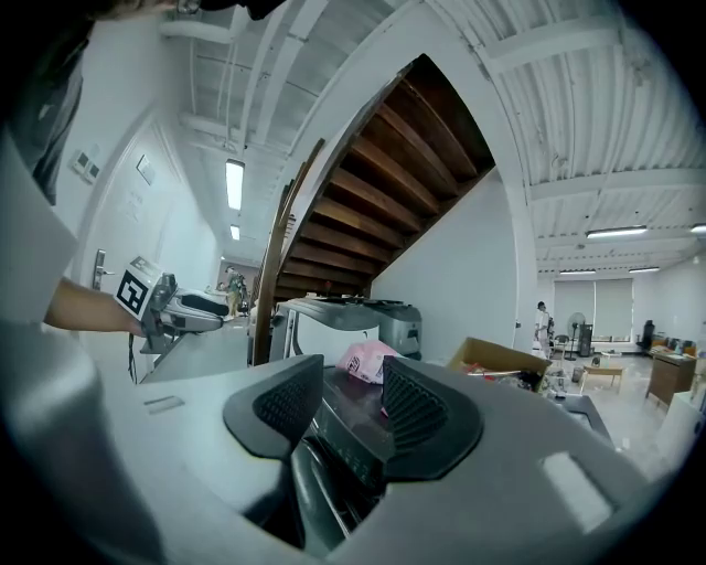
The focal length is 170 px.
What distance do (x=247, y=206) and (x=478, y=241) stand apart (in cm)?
356.3

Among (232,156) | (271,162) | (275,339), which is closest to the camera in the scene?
(275,339)

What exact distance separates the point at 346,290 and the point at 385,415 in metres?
1.990

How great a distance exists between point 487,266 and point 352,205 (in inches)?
50.24

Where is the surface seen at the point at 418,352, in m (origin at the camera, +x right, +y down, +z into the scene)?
(0.624, 0.720, 1.477)

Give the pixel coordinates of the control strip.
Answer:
(344, 440)

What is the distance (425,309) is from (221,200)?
12.272 ft

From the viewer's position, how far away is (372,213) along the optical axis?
1482mm

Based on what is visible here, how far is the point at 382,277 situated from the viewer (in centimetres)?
216.2

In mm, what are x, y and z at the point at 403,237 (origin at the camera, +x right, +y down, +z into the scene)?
(566, -464, 1850)

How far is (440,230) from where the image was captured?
1.566 meters

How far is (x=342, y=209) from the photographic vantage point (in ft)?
4.500

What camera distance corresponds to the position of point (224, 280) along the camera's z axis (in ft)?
13.663

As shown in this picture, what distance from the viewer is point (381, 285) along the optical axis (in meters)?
2.170

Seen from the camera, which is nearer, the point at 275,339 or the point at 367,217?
the point at 275,339

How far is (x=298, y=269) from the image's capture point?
5.945ft

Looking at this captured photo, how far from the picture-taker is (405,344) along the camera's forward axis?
132.7 cm

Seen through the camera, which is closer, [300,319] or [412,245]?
[300,319]
